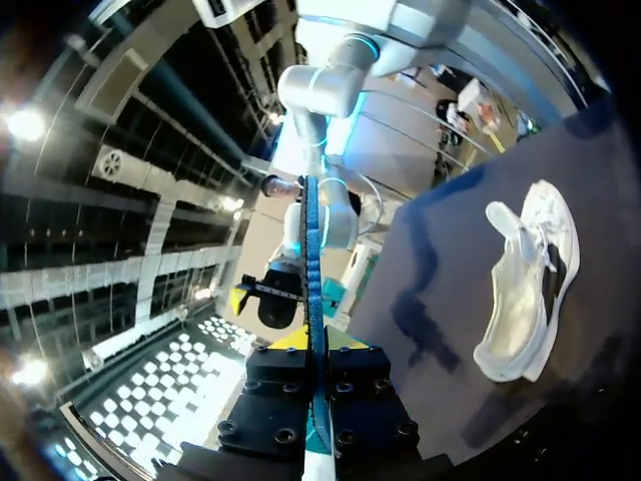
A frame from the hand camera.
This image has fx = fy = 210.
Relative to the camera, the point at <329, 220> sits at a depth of 0.50m.
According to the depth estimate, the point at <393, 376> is 0.46m from the camera.
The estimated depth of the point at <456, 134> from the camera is 1.83m.
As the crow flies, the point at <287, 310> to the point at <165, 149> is 4.70m.
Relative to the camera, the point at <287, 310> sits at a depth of 0.35m.
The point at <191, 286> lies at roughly 5.81m from the camera.
